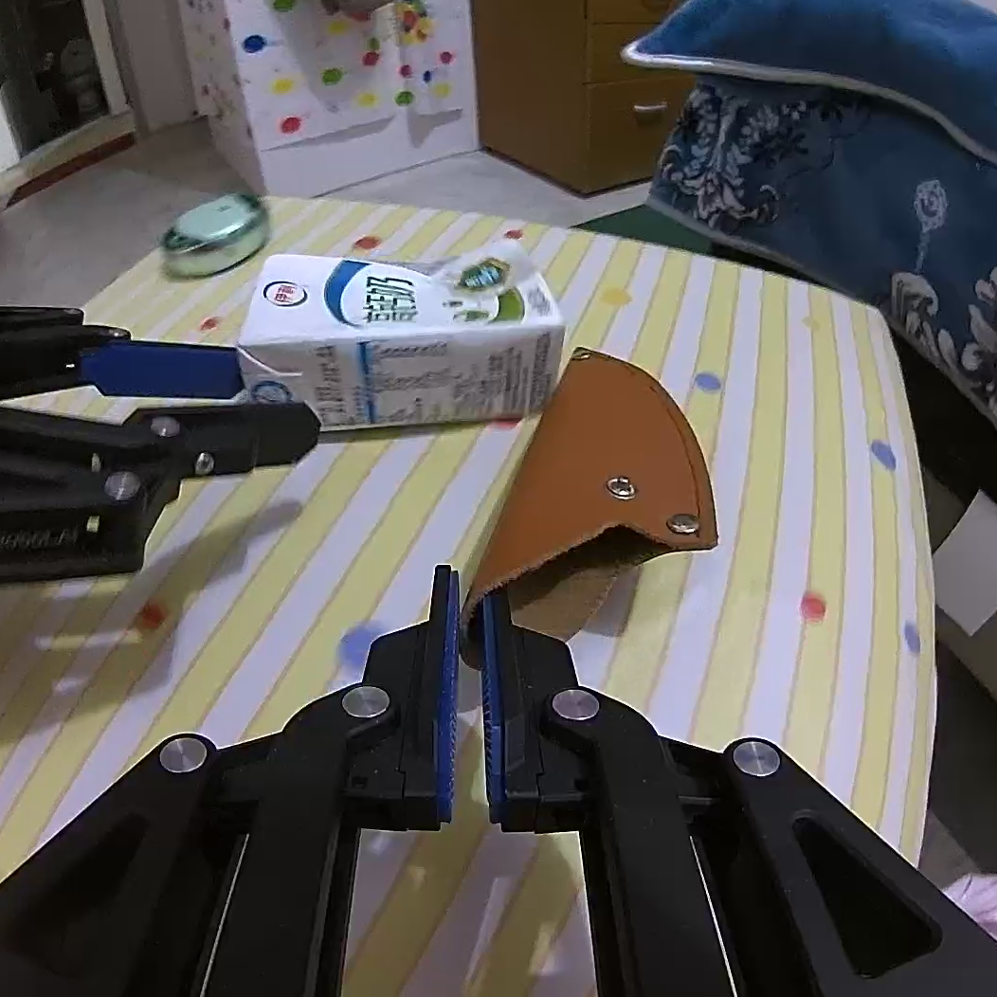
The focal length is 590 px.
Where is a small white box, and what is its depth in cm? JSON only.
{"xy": [374, 342], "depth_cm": 18.4}
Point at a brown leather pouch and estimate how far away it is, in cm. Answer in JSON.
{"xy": [611, 482], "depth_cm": 14.4}
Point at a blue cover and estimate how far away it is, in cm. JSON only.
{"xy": [822, 174], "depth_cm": 32.7}
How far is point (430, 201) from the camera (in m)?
1.304
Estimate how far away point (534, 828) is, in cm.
6.7
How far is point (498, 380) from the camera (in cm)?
20.0
